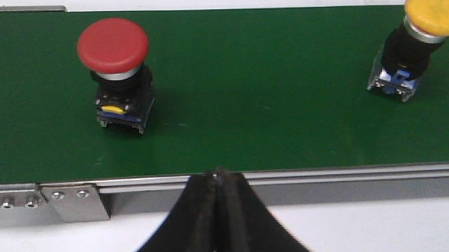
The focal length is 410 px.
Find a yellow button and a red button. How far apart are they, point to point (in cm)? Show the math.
Yellow button: at (435, 10), depth ≈ 25.4 cm
Red button: at (113, 45), depth ≈ 23.3 cm
Offset across the image ≈ 19.2 cm
Depth offset = 25.4 − 23.3 = 2.1 cm
Straight-line distance = √(offset across the image² + depth offset²) = √(19.2² + 2.1²) = 19.3 cm
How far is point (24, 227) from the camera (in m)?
0.315
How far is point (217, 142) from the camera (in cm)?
28.3
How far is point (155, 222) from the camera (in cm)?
32.1
